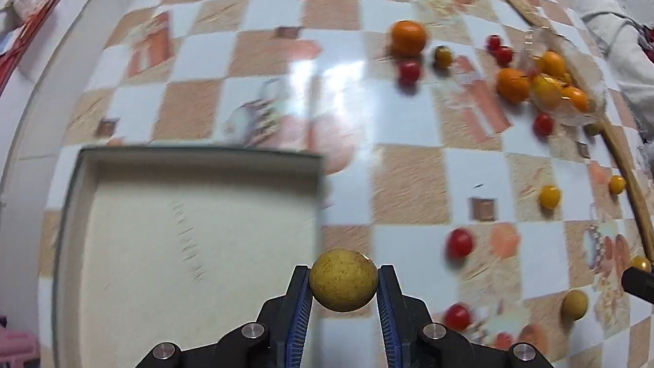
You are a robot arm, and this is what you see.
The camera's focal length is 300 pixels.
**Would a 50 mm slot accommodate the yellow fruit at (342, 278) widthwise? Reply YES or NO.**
YES

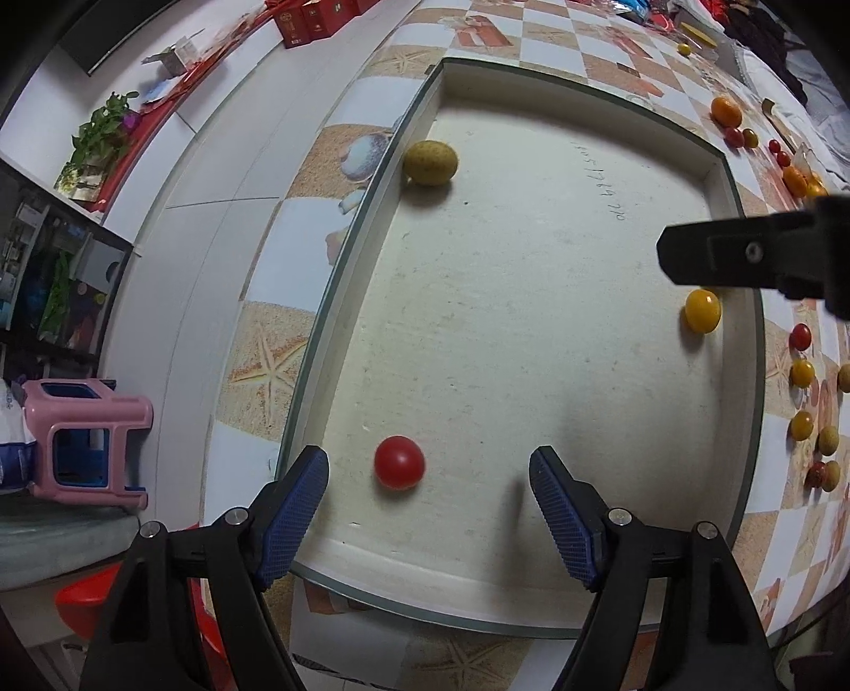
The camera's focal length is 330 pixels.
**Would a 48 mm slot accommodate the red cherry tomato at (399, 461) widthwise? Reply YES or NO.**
YES

